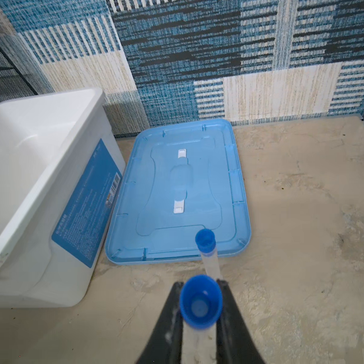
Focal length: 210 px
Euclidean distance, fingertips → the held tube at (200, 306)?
0.013m
